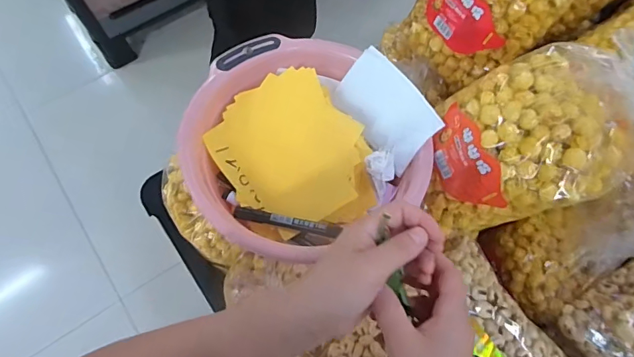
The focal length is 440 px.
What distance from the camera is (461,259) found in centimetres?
54.8

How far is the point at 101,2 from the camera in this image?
141.9cm

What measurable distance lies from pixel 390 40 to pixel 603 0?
283mm

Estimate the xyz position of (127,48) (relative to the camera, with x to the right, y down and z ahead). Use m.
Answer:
(-0.703, -0.484, 1.647)

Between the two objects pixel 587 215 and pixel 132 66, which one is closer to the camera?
pixel 587 215

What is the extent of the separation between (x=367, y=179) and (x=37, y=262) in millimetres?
2289

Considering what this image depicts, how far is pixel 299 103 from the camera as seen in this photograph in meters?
0.550

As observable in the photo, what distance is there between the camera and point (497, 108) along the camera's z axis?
0.456 meters

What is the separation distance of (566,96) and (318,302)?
33.0 centimetres

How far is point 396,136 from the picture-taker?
1.782 feet

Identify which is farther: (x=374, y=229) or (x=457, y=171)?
(x=457, y=171)

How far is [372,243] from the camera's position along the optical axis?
344 millimetres

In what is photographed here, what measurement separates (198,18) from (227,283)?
1.446 m

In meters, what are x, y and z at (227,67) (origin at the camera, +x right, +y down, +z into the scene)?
(-0.109, -0.134, 0.537)

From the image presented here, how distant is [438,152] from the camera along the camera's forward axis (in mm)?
504

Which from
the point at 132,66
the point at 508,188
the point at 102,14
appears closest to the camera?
the point at 508,188

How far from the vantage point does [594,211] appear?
55.9 centimetres

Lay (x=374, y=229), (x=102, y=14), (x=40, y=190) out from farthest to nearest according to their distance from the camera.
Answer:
(x=40, y=190), (x=102, y=14), (x=374, y=229)

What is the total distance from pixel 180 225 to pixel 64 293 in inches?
82.53

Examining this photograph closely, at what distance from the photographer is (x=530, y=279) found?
0.584 meters

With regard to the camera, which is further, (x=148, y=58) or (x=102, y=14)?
(x=148, y=58)

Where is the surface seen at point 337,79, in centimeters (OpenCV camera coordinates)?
(2.8, -13.0, 58.5)

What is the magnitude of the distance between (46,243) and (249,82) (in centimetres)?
218.8
